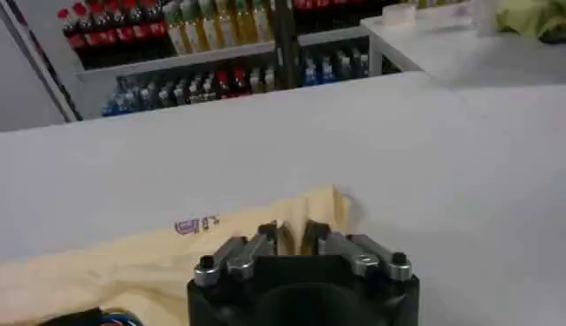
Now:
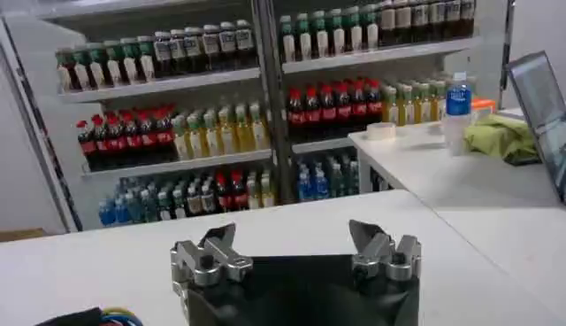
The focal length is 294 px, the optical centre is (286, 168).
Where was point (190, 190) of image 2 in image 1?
[192, 89]
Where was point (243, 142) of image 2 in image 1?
[244, 32]
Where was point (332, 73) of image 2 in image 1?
out of view
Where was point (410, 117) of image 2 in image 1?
[433, 0]
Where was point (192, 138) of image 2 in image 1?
[188, 29]
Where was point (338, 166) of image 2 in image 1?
[347, 59]
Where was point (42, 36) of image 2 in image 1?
out of view
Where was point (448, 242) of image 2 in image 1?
[466, 119]
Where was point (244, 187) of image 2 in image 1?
[247, 84]
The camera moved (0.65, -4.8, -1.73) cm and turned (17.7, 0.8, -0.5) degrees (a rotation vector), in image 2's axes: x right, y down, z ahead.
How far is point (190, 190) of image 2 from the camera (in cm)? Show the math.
In image 1: (192, 89)
Lens distortion: small
Without the rotation = (192, 89) rotated by (-17.7, -0.8, 0.5) degrees = (191, 181)
Shift in y = 181 - 190 = -9 px, too small to triangulate
Estimated depth ≈ 140.9 cm
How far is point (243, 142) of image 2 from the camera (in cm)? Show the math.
In image 1: (244, 32)
Lens distortion: small
Without the rotation = (244, 32) rotated by (-17.7, -0.8, 0.5) degrees = (244, 131)
Shift in y = 131 - 142 = -11 px
Pixels from centre = 131 - 168 = -37 px
Depth = (focal length · move down - pixels from centre · move ahead) / shift = (294 · (-4.8) - (-37) · (-1.73)) / (-11) = (-1411.2 - 64.01) / (-11) = -1475.21 / (-11) = 134.1 cm
